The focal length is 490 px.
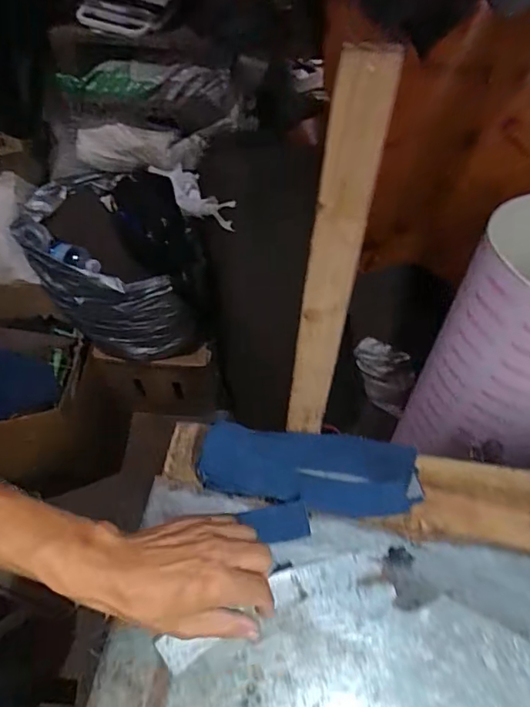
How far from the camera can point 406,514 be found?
495 millimetres

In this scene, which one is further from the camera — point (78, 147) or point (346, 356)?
point (346, 356)

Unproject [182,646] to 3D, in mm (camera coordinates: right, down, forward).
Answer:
(-70, 249, 417)

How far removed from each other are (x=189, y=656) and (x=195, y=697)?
29mm

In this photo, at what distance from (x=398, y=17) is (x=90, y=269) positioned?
82.7 cm

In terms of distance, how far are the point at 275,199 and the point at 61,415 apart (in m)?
0.864

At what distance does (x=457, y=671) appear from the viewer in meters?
0.418

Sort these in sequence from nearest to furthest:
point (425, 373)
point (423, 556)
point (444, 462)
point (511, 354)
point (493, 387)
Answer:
point (423, 556) → point (444, 462) → point (511, 354) → point (493, 387) → point (425, 373)

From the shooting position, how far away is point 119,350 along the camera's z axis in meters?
1.364

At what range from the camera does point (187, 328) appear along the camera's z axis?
1.337 metres

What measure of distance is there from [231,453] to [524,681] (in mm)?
325

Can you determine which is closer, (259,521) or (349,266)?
(349,266)

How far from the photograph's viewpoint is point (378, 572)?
46.0 cm

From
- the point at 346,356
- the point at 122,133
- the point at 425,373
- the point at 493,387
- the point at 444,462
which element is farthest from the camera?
the point at 346,356

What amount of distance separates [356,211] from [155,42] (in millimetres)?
1098

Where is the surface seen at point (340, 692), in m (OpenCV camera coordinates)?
(0.062, 0.281, 0.406)

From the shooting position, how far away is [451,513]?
51.0 cm

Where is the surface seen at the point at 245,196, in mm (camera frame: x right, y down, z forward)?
(-48, -386, 1206)

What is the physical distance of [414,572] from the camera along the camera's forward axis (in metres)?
0.462

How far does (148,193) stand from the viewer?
3.752 feet

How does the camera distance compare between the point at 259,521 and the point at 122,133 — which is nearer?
the point at 259,521

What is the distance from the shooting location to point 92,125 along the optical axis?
1284mm

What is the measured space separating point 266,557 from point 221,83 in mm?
1169
